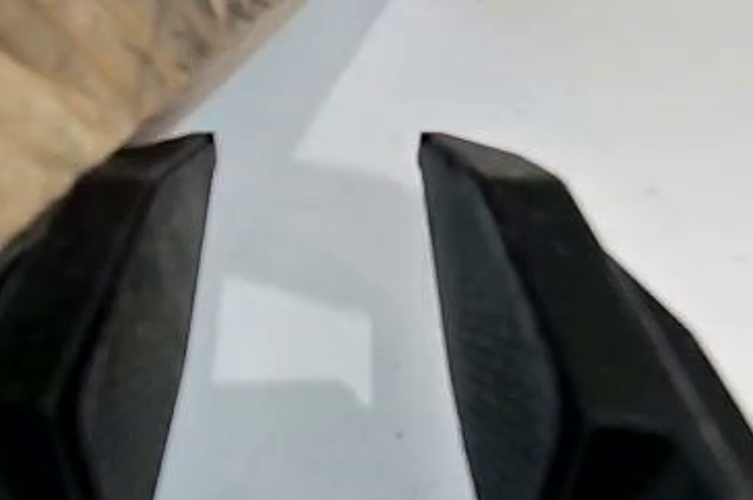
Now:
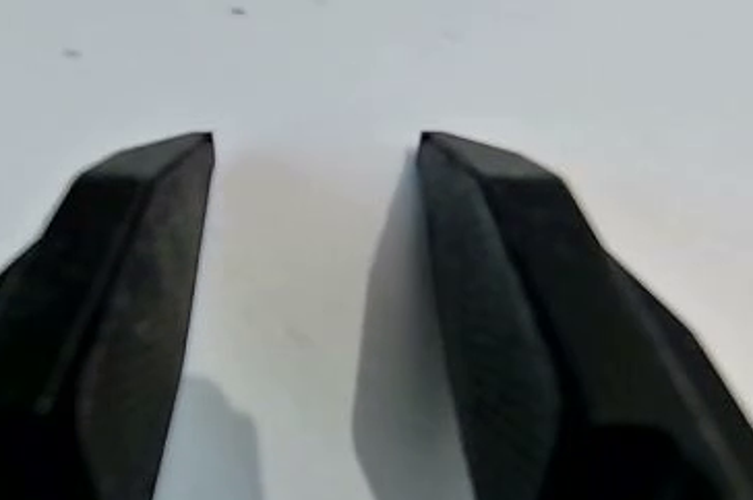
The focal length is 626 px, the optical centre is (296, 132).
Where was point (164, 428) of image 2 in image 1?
on the gripper
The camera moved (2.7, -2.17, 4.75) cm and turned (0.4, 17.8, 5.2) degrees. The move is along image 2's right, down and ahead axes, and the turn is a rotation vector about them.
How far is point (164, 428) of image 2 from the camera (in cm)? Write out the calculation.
Same point in image 1: it moves with the camera, so can't triangulate
Estimated depth ~ 7.3 cm
